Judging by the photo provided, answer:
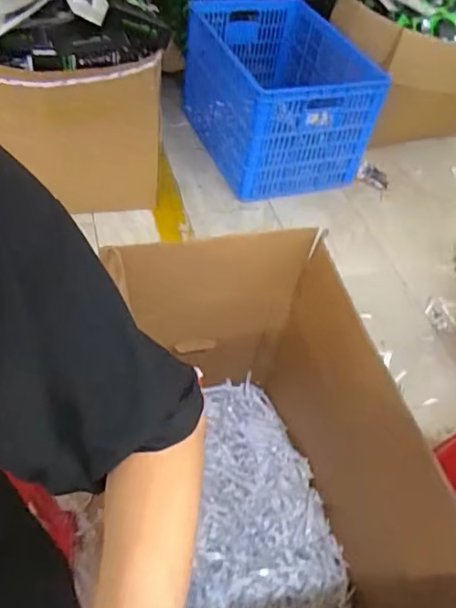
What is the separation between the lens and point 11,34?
1179 millimetres

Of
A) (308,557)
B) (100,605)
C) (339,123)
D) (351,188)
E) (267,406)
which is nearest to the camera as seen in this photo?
(100,605)

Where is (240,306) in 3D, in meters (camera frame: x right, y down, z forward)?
(0.022, 0.004, 0.928)

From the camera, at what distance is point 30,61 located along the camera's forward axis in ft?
3.842

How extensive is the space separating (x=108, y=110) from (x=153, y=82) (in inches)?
5.94

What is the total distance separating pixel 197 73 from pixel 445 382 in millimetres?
1285

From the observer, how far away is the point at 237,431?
43.32 inches

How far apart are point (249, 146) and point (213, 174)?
23.6cm

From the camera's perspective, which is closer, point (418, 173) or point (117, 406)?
point (117, 406)

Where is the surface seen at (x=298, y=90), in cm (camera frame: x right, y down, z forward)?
(20.3, -61.6, 153.7)

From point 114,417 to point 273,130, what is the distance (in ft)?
4.886

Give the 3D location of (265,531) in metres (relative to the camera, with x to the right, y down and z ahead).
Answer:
(0.064, 0.393, 0.944)

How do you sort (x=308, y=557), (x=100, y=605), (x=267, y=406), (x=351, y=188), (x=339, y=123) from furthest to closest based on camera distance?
(x=351, y=188), (x=339, y=123), (x=267, y=406), (x=308, y=557), (x=100, y=605)

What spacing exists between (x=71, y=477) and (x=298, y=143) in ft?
4.917

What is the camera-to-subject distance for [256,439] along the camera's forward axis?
1094 millimetres

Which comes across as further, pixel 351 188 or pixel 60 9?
pixel 351 188

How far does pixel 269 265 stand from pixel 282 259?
0.078 feet

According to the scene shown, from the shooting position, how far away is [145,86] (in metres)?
1.349

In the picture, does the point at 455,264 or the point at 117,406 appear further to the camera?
the point at 455,264

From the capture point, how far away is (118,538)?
0.950ft

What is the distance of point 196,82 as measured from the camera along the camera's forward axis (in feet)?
6.130

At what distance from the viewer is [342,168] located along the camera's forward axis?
1.823 m

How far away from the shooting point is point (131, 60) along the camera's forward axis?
4.168 feet
